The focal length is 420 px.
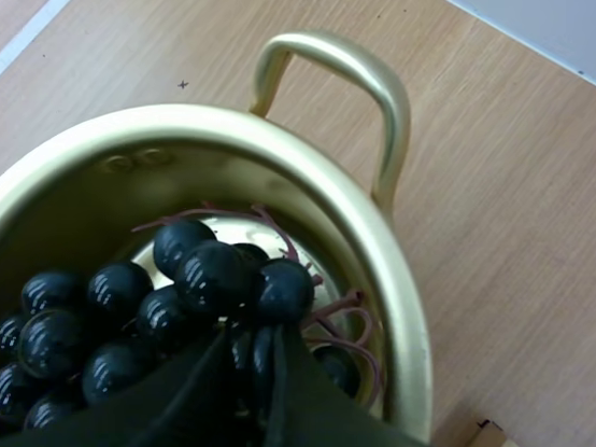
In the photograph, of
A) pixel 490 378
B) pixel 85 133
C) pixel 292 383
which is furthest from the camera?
pixel 490 378

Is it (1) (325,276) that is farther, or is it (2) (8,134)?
(2) (8,134)

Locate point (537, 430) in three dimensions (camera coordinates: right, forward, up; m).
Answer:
(0.095, 0.162, -0.082)

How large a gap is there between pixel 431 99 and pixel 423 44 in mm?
30

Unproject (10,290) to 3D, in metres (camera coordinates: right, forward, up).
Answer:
(-0.105, 0.150, -0.024)

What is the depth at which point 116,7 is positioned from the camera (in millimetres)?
244

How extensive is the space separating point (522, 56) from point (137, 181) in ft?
0.607

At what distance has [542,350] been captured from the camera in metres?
0.169

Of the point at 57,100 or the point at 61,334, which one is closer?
the point at 61,334

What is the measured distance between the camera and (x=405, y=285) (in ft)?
0.366

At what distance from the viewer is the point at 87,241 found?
0.170m

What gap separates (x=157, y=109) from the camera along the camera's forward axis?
139 mm

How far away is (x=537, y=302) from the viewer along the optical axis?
0.569 feet

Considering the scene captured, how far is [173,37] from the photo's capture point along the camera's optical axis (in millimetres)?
233

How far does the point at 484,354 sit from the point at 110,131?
0.552 ft

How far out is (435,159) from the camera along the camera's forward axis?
194mm

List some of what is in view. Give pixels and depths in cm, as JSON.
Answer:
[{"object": "grapes", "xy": [170, 303], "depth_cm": 11.5}, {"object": "pot", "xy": [384, 292], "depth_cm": 11.4}]

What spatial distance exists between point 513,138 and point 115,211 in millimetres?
178
